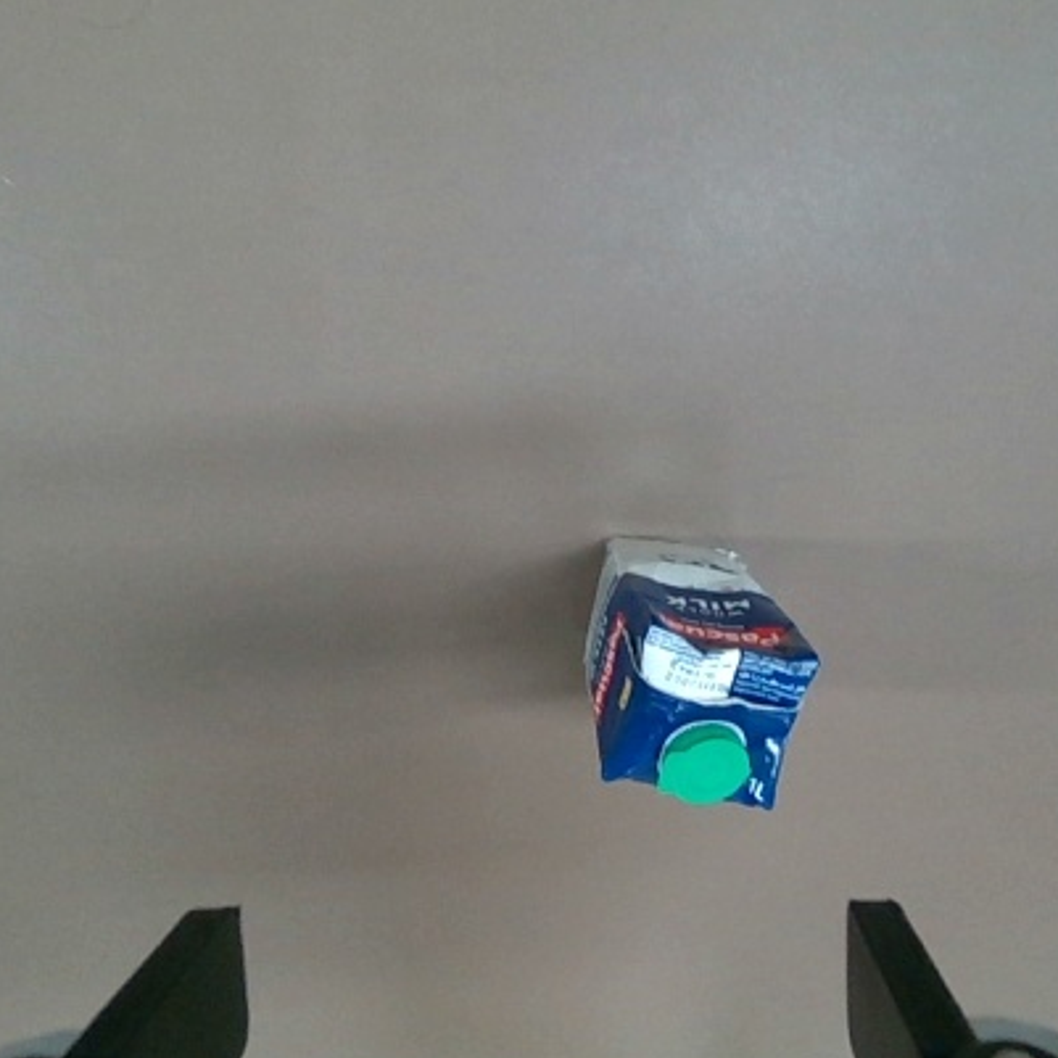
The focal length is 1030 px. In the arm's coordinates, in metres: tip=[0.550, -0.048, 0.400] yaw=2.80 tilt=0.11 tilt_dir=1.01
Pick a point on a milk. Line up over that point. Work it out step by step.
Milk: pixel (692, 695)
Spot straight below the gripper: (603, 491)
Offset right in the image ≈ 0.036 m
Offset up in the image ≈ -0.039 m
Image right, in the arm's axes = (cos(yaw), sin(yaw)) = (cos(2.80), sin(2.80)) = (-0.942, 0.335)
Image up, in the arm's axes = (-sin(yaw), cos(yaw)) = (-0.335, -0.942)
Move = offset right × image right + offset up × image up = 0.036 × (-0.942, 0.335) + (-0.039) × (-0.335, -0.942) = (-0.021, 0.049) m
New position = tip + move = (0.550, -0.048) + (-0.021, 0.049) = (0.529, 0.001) m
Length of the move = √((-0.021)² + 0.049²) = 0.053 m
Lined up before moving (within 0.02 m)? 0.053 ≥ 0.02, so no
